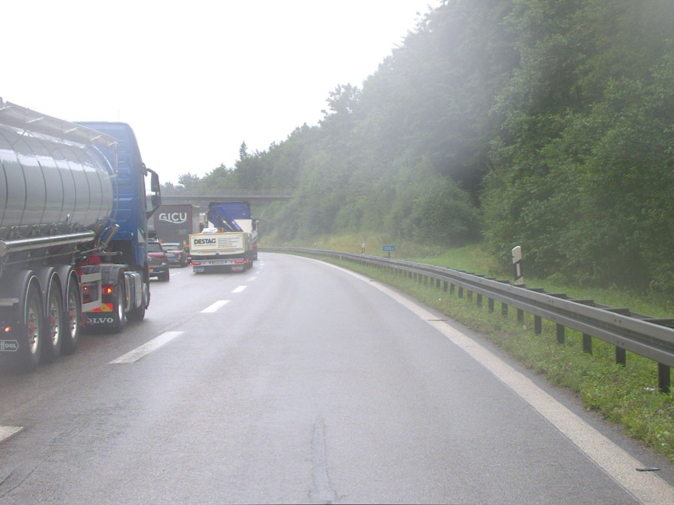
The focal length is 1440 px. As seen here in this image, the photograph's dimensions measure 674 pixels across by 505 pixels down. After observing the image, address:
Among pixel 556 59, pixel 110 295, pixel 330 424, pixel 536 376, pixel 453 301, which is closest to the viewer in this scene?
pixel 330 424

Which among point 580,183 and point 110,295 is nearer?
point 110,295

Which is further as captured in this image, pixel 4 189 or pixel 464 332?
pixel 464 332

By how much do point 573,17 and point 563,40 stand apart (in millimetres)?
2255

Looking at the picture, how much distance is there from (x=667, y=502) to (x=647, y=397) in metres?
4.41

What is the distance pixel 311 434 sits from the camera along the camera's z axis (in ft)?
35.8

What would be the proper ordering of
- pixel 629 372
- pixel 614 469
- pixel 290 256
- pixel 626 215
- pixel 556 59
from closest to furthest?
pixel 614 469, pixel 629 372, pixel 626 215, pixel 556 59, pixel 290 256

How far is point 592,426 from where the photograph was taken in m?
11.3

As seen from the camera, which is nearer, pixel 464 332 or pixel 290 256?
pixel 464 332

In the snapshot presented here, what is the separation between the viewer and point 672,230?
43138 millimetres

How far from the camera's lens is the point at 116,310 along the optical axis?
2260 cm

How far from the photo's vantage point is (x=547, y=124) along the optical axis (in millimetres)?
50510

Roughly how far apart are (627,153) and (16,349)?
23293 mm

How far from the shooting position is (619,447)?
10234 millimetres

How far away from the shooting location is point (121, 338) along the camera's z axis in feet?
74.3

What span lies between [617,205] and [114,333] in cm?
2142

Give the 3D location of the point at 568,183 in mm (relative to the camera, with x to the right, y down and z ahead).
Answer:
(7270, -2149, 45384)

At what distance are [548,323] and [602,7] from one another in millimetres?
27658

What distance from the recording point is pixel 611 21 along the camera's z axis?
5009 cm

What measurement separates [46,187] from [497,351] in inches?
240

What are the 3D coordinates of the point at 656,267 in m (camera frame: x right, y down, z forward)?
(8.88, 0.40, 40.16)

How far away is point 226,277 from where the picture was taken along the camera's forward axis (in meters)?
67.1

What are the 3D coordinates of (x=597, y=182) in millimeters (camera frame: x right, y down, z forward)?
(7502, -1986, 41514)
